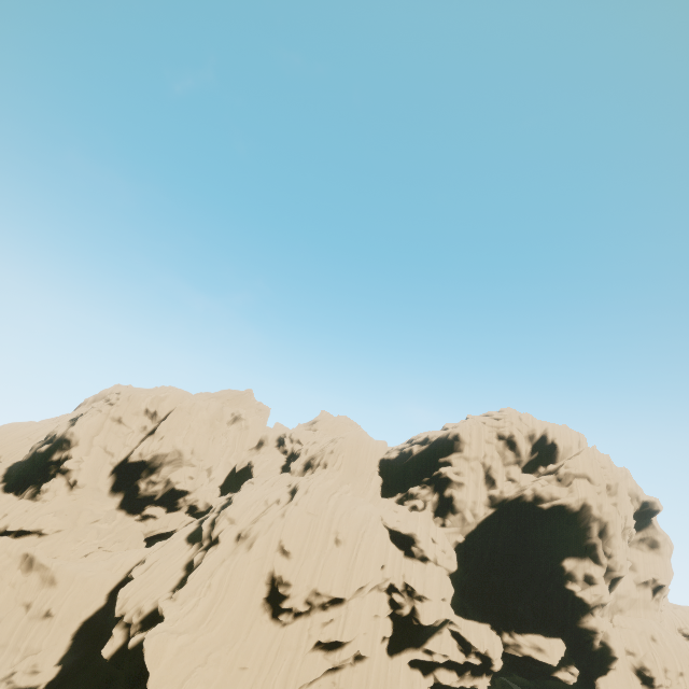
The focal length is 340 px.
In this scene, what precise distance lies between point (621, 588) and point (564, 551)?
16371mm

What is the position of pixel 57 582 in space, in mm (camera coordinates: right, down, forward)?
(-31387, 26087, 37688)

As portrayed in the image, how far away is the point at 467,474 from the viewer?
47.5 meters

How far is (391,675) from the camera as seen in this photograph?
36.4m

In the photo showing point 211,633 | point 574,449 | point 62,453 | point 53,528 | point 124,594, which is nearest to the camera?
point 211,633

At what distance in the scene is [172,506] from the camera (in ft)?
176

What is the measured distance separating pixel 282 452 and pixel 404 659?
3411 cm

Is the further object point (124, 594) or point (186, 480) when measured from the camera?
point (186, 480)

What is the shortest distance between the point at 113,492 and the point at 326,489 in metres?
30.7

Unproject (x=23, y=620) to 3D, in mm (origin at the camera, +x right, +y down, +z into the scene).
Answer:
(-33406, 28706, 35812)

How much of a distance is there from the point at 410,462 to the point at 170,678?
36.2 m

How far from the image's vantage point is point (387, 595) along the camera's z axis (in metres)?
39.4

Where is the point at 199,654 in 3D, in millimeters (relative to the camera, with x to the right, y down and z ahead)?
(-12281, 26251, 29219)

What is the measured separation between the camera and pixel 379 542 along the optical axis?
39.9 m

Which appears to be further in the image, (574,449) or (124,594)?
(574,449)

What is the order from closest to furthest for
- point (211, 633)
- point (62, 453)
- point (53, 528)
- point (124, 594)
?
1. point (211, 633)
2. point (124, 594)
3. point (53, 528)
4. point (62, 453)

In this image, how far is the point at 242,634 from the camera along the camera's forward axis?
107 feet

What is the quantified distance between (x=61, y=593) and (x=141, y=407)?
21.6 metres

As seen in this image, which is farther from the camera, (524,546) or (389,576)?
(524,546)

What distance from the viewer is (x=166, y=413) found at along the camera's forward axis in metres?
51.8

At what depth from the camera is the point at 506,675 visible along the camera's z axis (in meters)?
47.1

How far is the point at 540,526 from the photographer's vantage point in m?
45.6

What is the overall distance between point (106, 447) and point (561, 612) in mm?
64705
